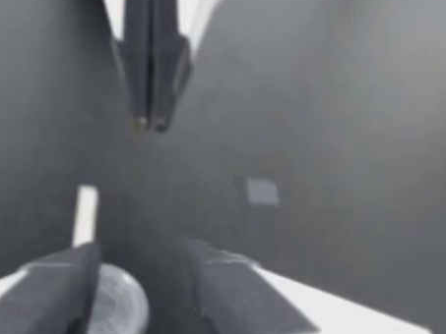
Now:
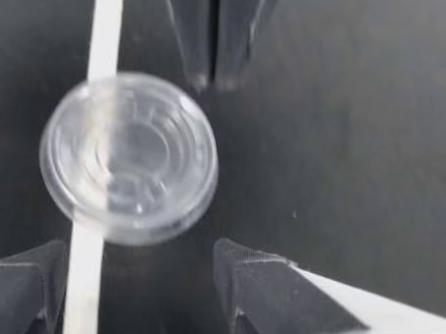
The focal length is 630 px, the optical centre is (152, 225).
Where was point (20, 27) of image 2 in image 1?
[29, 237]
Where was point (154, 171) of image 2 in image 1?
[109, 315]
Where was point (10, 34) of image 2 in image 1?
[23, 241]
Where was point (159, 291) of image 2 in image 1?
out of view
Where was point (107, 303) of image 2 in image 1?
out of view
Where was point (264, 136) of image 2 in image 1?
[180, 298]
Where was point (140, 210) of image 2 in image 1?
out of view
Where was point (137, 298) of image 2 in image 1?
out of view
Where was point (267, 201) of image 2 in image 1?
out of view
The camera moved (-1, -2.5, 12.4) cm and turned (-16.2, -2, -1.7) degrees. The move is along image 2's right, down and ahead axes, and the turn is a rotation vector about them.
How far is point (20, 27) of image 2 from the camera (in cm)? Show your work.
In image 1: (29, 237)
Lens distortion: small
With the camera's turn undone = (29, 237) rotated by (16.2, 2, 1.7) degrees = (50, 52)
Parallax in x = 50 − 20 = 30 px
Pixels from centre = 50 − 152 = -102 px
Depth = (focal length × move right − pixels from centre × move ahead) ÷ parallax = (630 × (-1) − (-102) × 12.4) ÷ 30 = (-630 − (-1264.8)) ÷ 30 = 634.8 ÷ 30 = 21.2 cm
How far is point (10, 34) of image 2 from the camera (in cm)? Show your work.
In image 1: (23, 241)
Lens distortion: small
With the camera's turn undone = (23, 241) rotated by (16.2, 2, 1.7) degrees = (44, 56)
Parallax in x = 44 − 10 = 34 px
Pixels from centre = 44 − 152 = -108 px
Depth = (focal length × move right − pixels from centre × move ahead) ÷ parallax = (630 × (-1) − (-108) × 12.4) ÷ 34 = (-630 − (-1339.2)) ÷ 34 = 709.2 ÷ 34 = 20.9 cm
